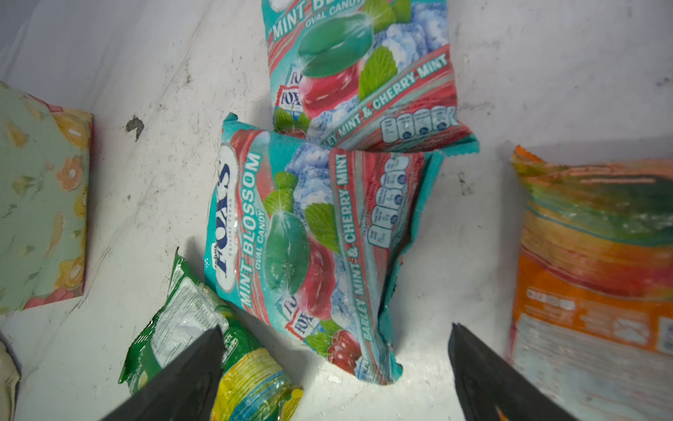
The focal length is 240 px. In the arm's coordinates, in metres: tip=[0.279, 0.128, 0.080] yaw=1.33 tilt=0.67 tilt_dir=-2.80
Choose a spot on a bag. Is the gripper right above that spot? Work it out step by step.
Bag: at (361, 69)
Spot straight below the gripper: (354, 317)
Offset right in the picture ≈ 0.004 m
Offset up in the picture ≈ 0.122 m
Picture right, in the arm's axes = (cos(yaw), sin(yaw)) = (cos(1.33), sin(1.33)) = (0.238, 0.971)
Picture up, in the arm's axes = (-sin(yaw), cos(yaw)) = (-0.971, 0.238)
Move = offset right × picture right + offset up × picture up = 0.004 × (0.238, 0.971) + 0.122 × (-0.971, 0.238) = (-0.118, 0.033) m
Goal = tip + move = (0.279, 0.128) + (-0.118, 0.033) = (0.161, 0.161) m
Length of the move = √((-0.118)² + 0.033²) = 0.123 m
Lined up (within 0.02 m)? 0.123 ≥ 0.02, so no
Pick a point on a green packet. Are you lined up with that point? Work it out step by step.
Green packet: at (258, 395)
Spot straight below the gripper: (354, 317)
Offset right in the picture ≈ -0.071 m
Offset up in the picture ≈ -0.063 m
Picture right, in the arm's axes = (cos(yaw), sin(yaw)) = (cos(1.33), sin(1.33)) = (0.238, 0.971)
Picture up, in the arm's axes = (-sin(yaw), cos(yaw)) = (-0.971, 0.238)
Move = offset right × picture right + offset up × picture up = -0.071 × (0.238, 0.971) + (-0.063) × (-0.971, 0.238) = (0.044, -0.084) m
Goal = tip + move = (0.279, 0.128) + (0.044, -0.084) = (0.323, 0.044) m
Length of the move = √(0.044² + (-0.084)²) = 0.095 m
Lined up (within 0.02 m)? 0.095 ≥ 0.02, so no
